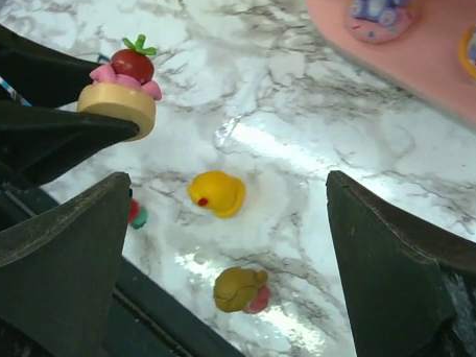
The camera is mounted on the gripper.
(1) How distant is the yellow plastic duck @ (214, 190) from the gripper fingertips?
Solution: About 0.21 metres.
